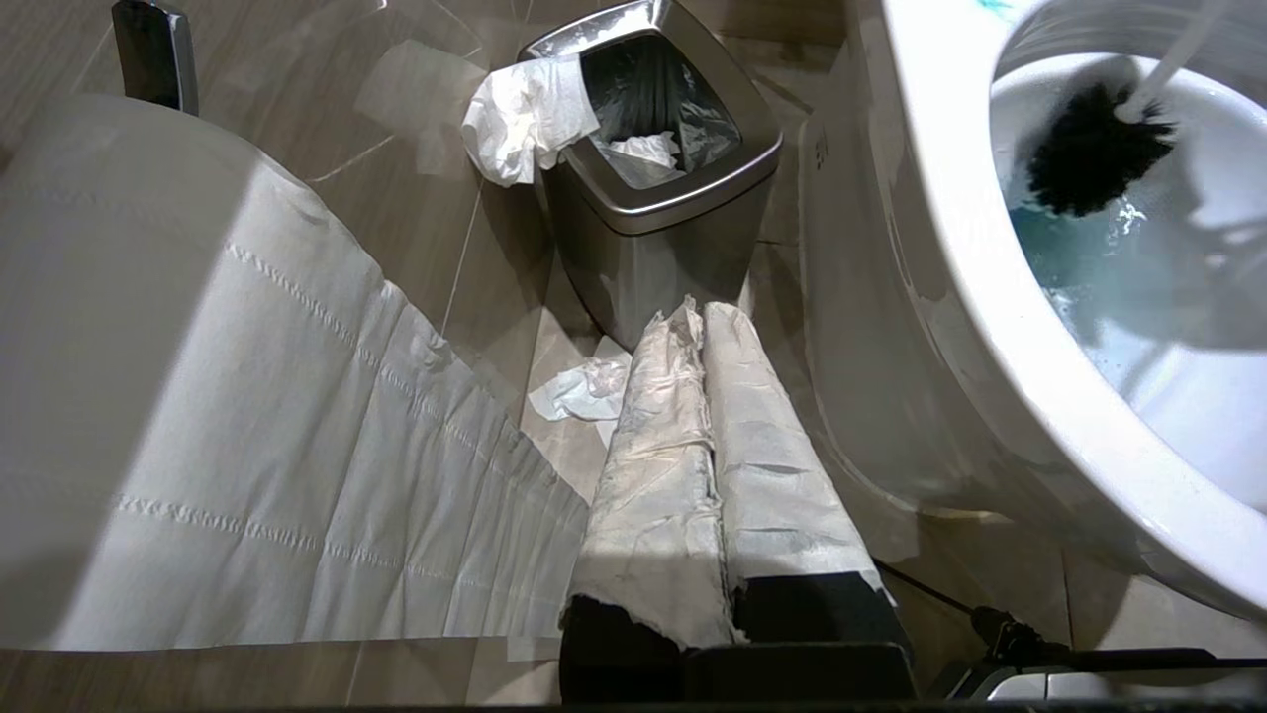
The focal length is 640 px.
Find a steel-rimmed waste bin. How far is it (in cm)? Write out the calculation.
Location: (657, 234)
Edge pixels: (546, 212), (767, 107)
Size in pixels = sqrt((767 - 546)^2 + (212 - 107)^2) = 245 px
Physical size ≈ 22.5 cm
Distance from the camera = focal length * physical size / size in pixels = 640 * 22.5 / 245 = 58.8 cm
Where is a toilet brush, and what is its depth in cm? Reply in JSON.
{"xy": [1106, 142], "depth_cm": 51.8}
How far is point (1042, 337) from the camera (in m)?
0.33
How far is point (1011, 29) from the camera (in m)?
0.42
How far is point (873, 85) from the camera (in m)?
0.44
